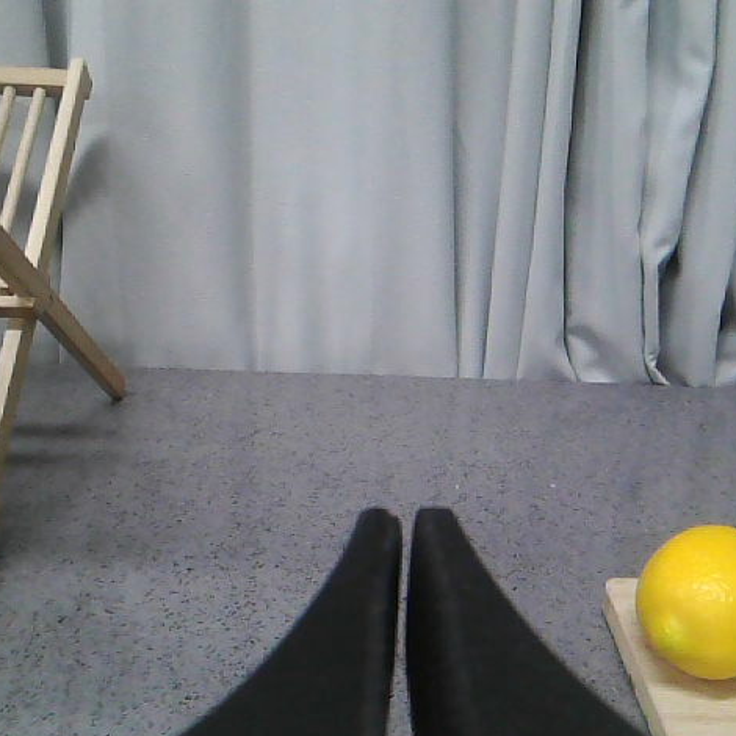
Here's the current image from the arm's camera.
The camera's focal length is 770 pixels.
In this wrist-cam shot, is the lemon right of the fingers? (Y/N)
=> Y.
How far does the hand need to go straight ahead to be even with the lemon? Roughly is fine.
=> Around 0.19 m.
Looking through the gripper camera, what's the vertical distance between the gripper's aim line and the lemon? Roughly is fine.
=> Down: 0.16 m.
